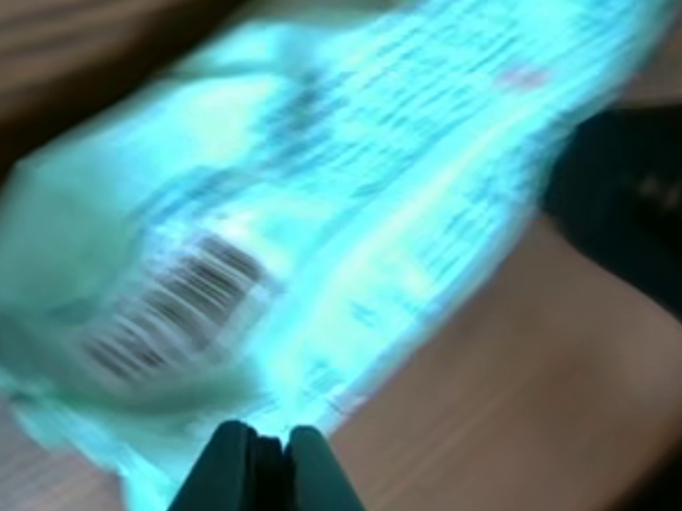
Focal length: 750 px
Which half of the photo, left or right, would you crop off to keep the barcode?
right
If you swept your gaze across the photo from one side edge to the other, which edge, right or left, should you start from to reach the barcode as early as possible?
left
Of the two upright gridlines in a rule-of-thirds overlay, which one, left or right, is closer to the bag at (232, 246)?
left
